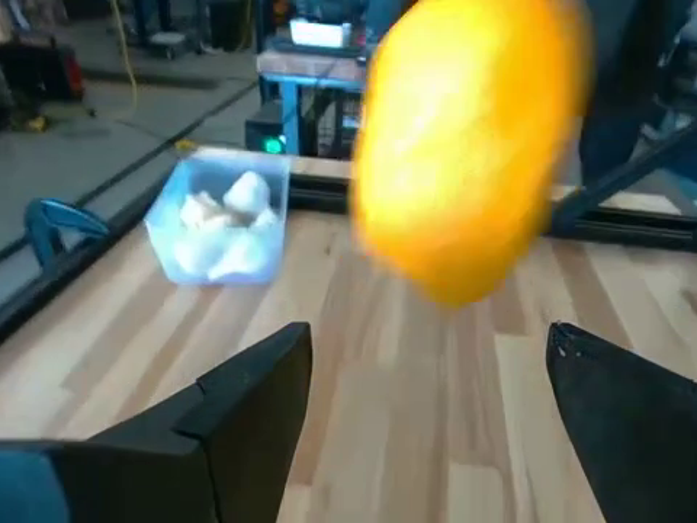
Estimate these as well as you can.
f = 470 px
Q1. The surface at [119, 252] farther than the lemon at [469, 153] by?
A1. By about 43.2cm.

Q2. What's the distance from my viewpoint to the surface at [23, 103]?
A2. It's roughly 365.4cm from the lens.

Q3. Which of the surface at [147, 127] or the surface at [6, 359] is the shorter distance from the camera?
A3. Going with the surface at [6, 359].

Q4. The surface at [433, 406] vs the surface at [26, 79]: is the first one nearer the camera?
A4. yes

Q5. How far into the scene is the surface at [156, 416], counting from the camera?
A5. About 6.6cm.

